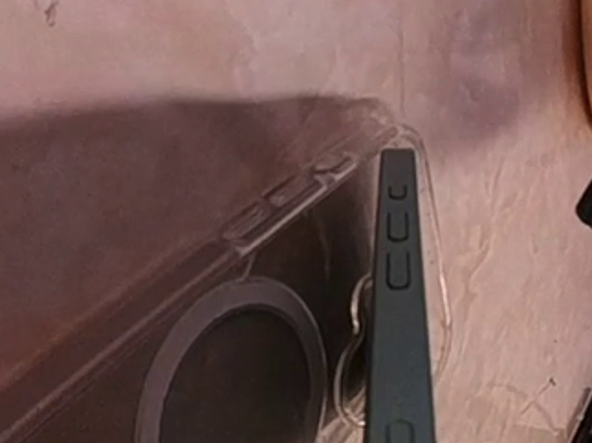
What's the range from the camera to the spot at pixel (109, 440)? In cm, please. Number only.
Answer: 9.9
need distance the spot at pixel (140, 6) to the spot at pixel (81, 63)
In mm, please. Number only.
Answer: 15
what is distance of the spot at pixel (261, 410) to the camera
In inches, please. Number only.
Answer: 5.2
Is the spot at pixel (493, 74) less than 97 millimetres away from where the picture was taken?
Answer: No
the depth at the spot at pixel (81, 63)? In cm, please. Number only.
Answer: 9.0
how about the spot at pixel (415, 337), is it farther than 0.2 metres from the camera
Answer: No
